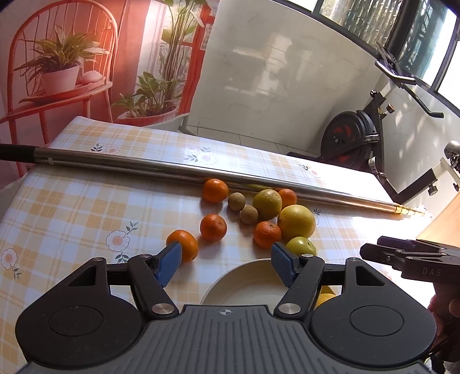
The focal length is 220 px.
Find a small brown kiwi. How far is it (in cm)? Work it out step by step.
Position in the image: (249, 215)
Edges: (249, 205), (249, 224)
Apparent size = 224 − 205 = 19 px
Real size ≈ 2.7 cm
Depth = focal length × real size ÷ apparent size = 220 × 2.7 ÷ 19 = 31.3 cm
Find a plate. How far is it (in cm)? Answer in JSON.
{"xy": [253, 283], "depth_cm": 24.5}
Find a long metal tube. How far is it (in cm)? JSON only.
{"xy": [98, 161], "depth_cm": 29.5}
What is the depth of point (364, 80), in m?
1.185
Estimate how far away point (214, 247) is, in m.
0.279
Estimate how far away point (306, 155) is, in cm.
154.1
